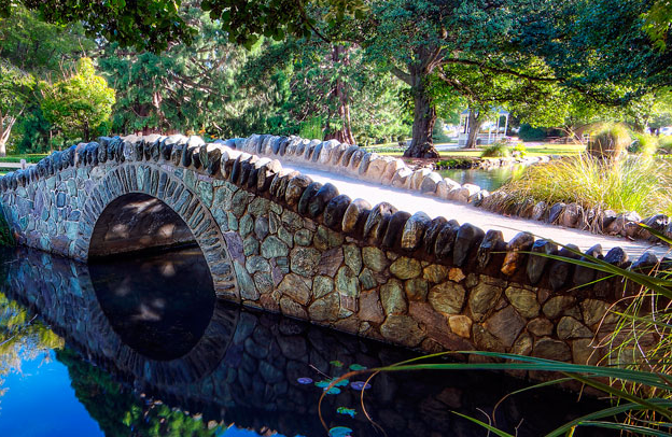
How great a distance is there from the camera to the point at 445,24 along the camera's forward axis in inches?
539

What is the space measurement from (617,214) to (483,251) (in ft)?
6.25

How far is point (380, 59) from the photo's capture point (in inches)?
615

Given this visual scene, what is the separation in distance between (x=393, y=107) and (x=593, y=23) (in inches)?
520

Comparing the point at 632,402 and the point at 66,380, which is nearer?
the point at 632,402

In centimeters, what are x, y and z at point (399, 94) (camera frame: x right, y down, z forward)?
(238, -470, 2015)

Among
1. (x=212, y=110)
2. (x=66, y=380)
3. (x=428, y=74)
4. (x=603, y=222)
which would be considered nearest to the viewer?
(x=66, y=380)

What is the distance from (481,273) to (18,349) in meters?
4.29

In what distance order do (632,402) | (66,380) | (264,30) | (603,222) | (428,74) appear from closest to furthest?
(632,402) < (264,30) < (66,380) < (603,222) < (428,74)

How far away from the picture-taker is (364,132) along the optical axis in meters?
24.7

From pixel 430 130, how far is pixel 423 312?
1338 centimetres

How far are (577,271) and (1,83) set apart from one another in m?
24.2

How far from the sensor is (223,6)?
123 inches

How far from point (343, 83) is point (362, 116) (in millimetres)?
2441

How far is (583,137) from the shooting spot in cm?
744

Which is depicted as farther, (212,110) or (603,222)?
(212,110)

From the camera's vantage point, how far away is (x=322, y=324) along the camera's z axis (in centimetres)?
528

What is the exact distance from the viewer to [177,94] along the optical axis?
19.8 metres

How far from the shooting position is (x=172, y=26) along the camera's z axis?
381 cm

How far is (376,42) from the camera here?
47.0 ft

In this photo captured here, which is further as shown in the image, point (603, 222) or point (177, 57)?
point (177, 57)

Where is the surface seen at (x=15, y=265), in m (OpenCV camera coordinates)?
(-5.00, 0.75, 7.87)

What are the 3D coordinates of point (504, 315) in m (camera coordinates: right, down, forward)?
(1.32, 0.78, 4.08)
